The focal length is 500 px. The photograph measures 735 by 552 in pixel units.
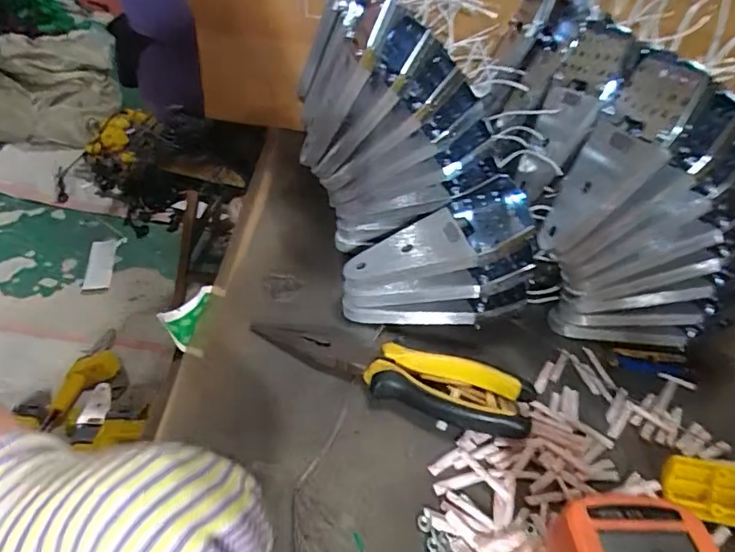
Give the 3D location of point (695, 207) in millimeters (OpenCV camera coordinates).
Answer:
(205, -43, 314)

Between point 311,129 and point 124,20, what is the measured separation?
739mm

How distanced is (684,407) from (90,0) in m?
2.868

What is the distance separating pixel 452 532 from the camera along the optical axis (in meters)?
0.270

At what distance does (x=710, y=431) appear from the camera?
0.347 meters

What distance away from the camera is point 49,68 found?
1.773m

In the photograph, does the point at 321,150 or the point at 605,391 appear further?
the point at 321,150

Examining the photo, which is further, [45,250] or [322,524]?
[45,250]

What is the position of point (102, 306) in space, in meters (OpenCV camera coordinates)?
(-0.727, 0.083, 1.378)

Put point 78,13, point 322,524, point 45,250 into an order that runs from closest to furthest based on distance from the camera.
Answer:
point 322,524 < point 45,250 < point 78,13

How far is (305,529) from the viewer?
26.6cm

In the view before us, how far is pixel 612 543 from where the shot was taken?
0.219 metres

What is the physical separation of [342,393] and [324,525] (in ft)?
0.270

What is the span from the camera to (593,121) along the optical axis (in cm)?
35.6

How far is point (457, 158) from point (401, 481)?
9.14 inches

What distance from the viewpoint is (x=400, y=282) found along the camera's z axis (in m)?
0.361

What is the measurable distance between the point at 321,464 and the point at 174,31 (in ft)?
2.536

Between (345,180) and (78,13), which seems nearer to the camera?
(345,180)

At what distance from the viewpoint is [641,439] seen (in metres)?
0.331

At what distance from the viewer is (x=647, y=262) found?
0.344 meters

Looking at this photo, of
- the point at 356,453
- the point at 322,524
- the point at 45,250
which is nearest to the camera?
the point at 322,524

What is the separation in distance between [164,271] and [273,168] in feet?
3.481

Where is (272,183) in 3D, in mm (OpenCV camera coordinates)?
(-100, -97, 529)
